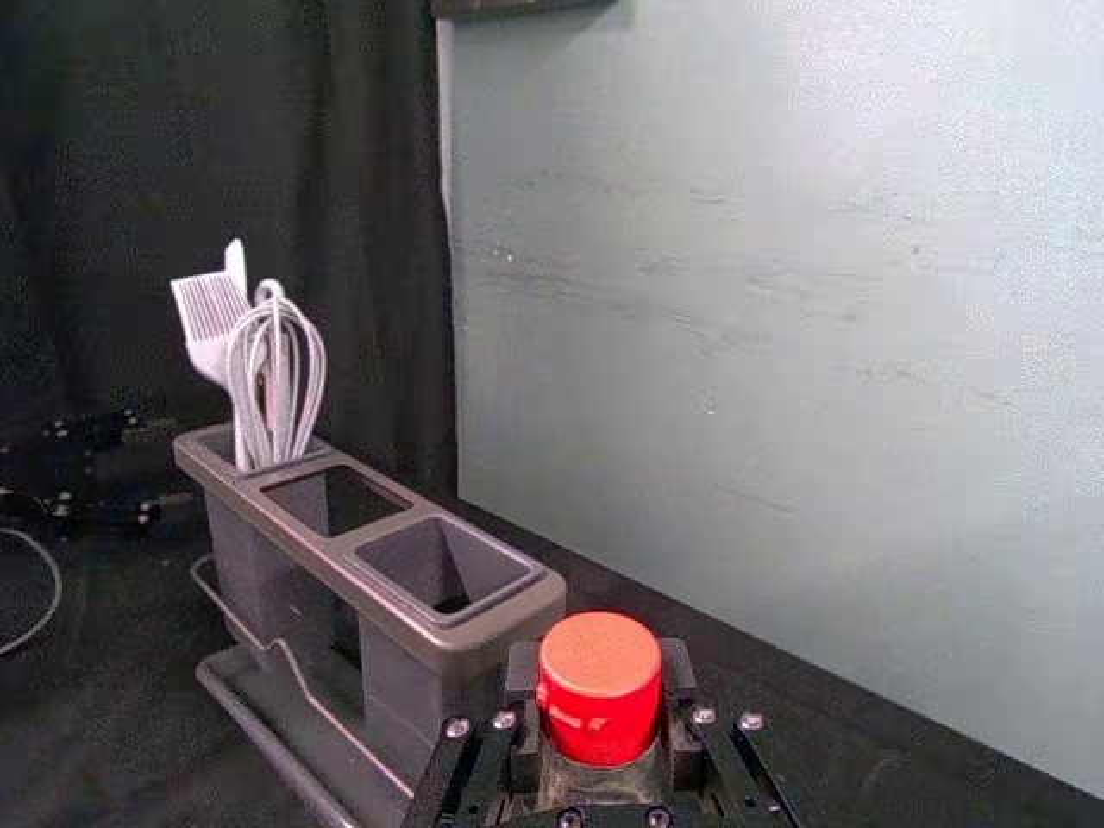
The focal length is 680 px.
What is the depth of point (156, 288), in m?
0.81
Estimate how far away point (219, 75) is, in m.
0.78
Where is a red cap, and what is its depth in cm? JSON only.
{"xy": [611, 720], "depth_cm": 12.6}
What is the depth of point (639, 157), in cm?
77.1
